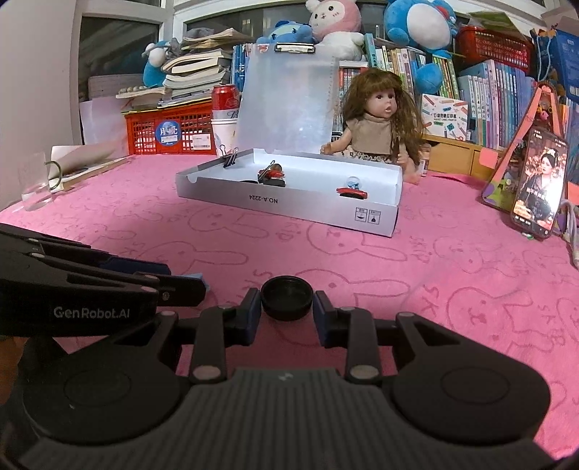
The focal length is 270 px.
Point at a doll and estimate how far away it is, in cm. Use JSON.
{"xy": [383, 121], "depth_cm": 49.0}
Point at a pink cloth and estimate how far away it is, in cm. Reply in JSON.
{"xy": [455, 265], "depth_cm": 22.5}
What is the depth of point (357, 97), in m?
0.478
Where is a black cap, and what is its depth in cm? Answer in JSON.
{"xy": [286, 296], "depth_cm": 16.1}
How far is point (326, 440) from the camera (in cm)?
3.6
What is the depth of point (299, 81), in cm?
56.7
